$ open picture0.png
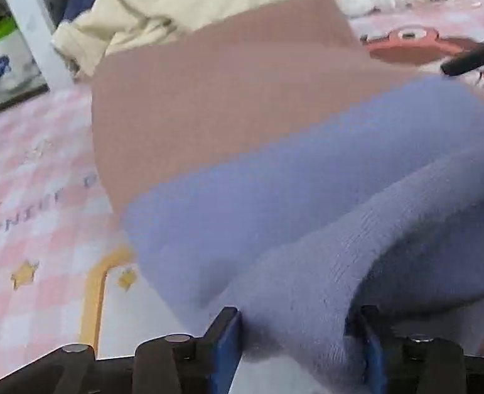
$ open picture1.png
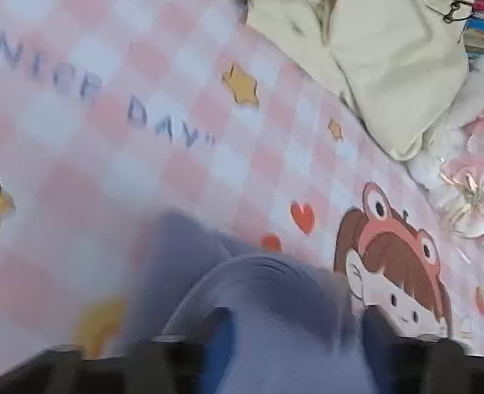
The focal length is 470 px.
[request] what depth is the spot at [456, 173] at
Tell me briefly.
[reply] Depth: 18.2 inches.
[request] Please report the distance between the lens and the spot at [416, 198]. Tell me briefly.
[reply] About 18.8 inches.
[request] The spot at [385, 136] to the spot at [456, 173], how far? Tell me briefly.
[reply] Best guess: 3.8 inches.
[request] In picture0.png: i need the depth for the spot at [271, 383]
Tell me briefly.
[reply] About 8.1 inches from the camera.
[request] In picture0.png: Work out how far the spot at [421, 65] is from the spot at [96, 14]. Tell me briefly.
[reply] Roughly 14.5 inches.
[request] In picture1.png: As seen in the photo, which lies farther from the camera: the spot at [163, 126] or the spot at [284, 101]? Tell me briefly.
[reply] the spot at [284, 101]
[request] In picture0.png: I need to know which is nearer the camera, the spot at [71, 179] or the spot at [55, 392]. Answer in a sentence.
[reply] The spot at [55, 392] is closest.
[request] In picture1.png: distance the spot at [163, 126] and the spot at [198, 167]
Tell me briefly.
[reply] Estimated: 1.2 inches.
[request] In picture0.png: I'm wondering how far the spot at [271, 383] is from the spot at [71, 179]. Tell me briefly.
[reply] Around 10.8 inches.
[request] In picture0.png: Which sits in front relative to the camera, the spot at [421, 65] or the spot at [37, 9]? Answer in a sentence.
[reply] The spot at [421, 65] is nearer.
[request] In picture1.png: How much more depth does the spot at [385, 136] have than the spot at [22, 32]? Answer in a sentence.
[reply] I'd say 8.8 inches.
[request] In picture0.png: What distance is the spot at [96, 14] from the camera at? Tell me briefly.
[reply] Estimated at 20.1 inches.
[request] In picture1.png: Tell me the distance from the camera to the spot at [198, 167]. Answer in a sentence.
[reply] That's 10.7 inches.
